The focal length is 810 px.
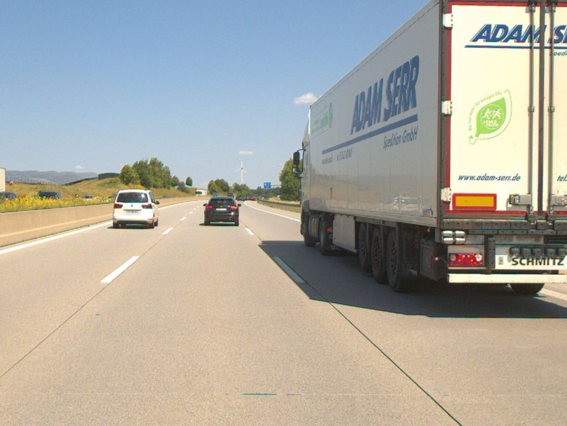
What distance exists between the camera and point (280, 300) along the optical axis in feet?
39.0

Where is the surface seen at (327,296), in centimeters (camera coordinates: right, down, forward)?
(66, 121, 1244)

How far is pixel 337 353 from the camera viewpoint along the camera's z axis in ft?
26.3

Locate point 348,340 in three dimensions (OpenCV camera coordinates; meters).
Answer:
(0.69, 1.29, 8.72)

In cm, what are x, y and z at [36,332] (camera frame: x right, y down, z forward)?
(-276, 127, 895)

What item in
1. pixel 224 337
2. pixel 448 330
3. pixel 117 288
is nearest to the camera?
pixel 224 337

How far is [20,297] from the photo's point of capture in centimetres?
1171

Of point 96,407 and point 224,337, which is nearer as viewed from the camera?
point 96,407

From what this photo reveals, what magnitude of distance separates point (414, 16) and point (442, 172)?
2653mm

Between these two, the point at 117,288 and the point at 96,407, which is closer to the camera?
the point at 96,407

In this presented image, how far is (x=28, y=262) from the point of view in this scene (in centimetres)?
1764

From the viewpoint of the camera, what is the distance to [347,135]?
57.3 ft

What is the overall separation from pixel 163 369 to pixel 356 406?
6.29 feet

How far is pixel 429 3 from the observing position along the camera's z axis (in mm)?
11043

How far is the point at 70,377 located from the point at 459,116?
5461 millimetres

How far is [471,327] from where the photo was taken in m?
9.85

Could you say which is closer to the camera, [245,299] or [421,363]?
[421,363]

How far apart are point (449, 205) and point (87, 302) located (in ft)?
16.8

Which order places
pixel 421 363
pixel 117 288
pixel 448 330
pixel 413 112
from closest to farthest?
pixel 421 363, pixel 448 330, pixel 413 112, pixel 117 288

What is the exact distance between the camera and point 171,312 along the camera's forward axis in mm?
10563

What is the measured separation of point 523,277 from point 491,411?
5.65m

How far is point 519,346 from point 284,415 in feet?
12.5

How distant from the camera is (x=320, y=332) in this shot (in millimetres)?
9220
